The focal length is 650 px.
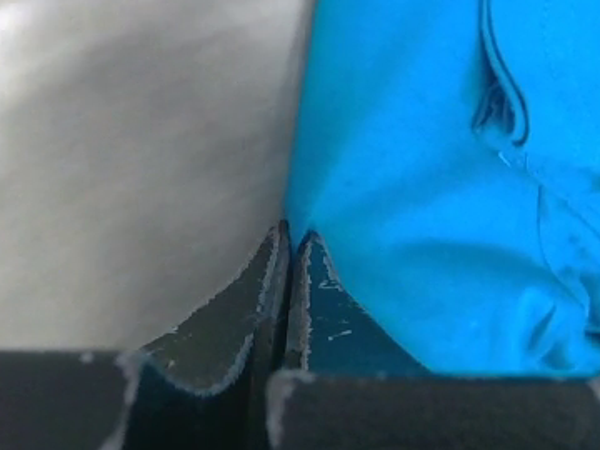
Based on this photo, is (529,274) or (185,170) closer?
(185,170)

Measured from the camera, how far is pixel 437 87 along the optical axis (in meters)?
0.157

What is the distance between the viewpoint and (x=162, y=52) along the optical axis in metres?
0.132

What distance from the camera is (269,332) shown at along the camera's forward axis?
90 mm

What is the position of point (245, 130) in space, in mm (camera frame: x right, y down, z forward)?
(-12, -21, 143)

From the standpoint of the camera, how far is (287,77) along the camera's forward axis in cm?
14.4

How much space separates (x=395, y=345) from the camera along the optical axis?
85 millimetres

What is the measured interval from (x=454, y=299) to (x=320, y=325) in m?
0.086

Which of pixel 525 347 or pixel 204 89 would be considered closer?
pixel 204 89

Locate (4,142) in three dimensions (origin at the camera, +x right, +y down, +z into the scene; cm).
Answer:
(-5.7, -1.6, 12.5)

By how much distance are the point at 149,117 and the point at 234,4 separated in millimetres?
30

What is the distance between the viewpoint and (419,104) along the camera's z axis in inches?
6.13

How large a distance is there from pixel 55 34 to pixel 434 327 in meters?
0.112

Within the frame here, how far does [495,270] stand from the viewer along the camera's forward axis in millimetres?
172

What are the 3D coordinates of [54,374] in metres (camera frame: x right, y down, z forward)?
(-0.013, 0.008, 0.035)

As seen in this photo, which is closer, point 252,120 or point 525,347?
point 252,120

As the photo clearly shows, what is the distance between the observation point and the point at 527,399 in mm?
33

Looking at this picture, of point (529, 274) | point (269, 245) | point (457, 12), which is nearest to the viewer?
point (269, 245)

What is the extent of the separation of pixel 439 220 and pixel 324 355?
91mm

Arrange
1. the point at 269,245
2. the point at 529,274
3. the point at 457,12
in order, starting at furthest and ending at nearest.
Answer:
the point at 529,274 > the point at 457,12 > the point at 269,245

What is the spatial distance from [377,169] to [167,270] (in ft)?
0.177

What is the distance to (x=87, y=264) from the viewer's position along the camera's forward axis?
13.7 centimetres

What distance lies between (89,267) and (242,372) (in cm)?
7.6
